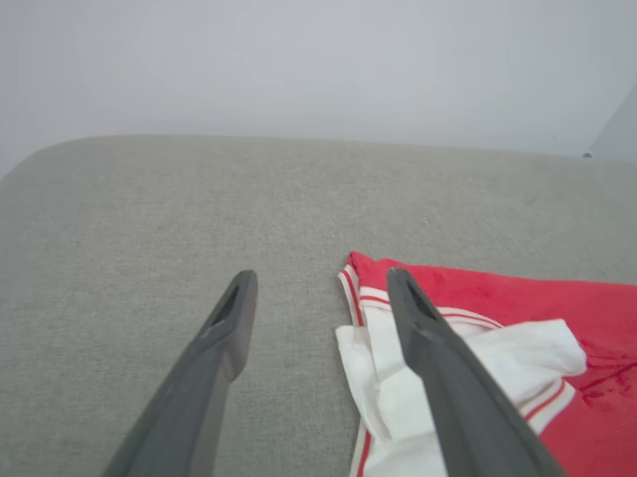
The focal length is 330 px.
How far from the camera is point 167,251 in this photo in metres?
0.275

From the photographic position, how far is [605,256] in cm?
29.7

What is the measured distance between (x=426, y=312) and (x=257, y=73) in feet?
1.686

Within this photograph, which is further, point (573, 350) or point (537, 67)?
point (537, 67)

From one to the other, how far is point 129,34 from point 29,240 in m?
0.322

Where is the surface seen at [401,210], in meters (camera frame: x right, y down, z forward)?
(0.083, -0.028, 0.323)

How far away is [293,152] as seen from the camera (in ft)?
1.266

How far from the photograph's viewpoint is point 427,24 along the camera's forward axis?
484 mm

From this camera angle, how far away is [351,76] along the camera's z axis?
1.716 feet

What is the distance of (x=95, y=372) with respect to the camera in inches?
8.24

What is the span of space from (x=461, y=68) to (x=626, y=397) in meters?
0.522

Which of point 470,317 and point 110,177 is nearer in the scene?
point 470,317

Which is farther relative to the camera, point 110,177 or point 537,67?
point 537,67

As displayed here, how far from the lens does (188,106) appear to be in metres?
0.516

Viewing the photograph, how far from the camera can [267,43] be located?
470 mm

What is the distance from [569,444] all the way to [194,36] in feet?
1.931

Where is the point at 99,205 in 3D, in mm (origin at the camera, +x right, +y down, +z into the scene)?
(-214, -33, 317)

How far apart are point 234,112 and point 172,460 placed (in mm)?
552

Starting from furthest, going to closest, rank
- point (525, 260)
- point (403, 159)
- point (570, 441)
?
point (403, 159), point (525, 260), point (570, 441)

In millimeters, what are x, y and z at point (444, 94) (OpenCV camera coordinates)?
(227, -261, 573)

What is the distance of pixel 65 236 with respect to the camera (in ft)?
0.936

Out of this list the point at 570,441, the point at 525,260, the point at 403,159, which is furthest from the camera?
the point at 403,159

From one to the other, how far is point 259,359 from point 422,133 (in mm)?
550
